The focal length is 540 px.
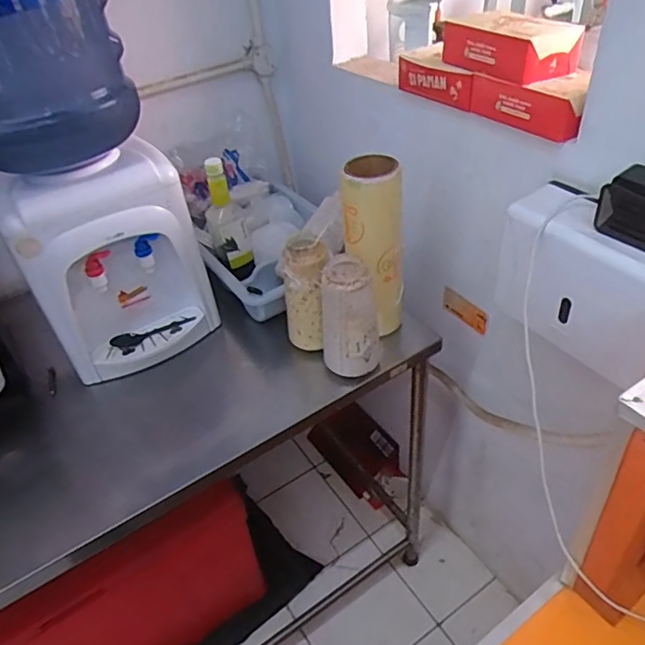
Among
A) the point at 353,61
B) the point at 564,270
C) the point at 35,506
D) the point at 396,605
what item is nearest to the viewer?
the point at 564,270

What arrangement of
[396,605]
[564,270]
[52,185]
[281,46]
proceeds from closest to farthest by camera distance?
[564,270] → [52,185] → [281,46] → [396,605]

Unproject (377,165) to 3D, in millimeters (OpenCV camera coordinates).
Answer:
(90, -257, 884)

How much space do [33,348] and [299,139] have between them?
0.85m

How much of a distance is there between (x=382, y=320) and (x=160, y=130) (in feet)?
2.10

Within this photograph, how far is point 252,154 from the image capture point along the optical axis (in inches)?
56.21

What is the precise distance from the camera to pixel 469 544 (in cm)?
153.9

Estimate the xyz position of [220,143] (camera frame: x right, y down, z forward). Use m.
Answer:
(-0.255, -0.448, 1.346)

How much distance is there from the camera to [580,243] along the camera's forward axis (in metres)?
0.72

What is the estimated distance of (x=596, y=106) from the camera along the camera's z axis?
2.334ft

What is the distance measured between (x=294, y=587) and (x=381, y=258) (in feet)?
3.61

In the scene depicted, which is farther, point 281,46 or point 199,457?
point 281,46

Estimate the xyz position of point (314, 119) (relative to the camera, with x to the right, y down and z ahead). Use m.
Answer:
(-0.021, -0.540, 1.436)

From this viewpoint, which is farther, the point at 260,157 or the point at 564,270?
the point at 260,157

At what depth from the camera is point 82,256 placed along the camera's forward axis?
0.87m

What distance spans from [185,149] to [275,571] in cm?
117.1

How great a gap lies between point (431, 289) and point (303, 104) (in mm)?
635

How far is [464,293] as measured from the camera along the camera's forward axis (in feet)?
3.70

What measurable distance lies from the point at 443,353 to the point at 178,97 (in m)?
0.81

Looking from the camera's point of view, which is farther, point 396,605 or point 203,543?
point 396,605

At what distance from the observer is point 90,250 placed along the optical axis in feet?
2.87

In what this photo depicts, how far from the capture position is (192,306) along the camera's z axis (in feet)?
3.49

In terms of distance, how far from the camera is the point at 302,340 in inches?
38.74
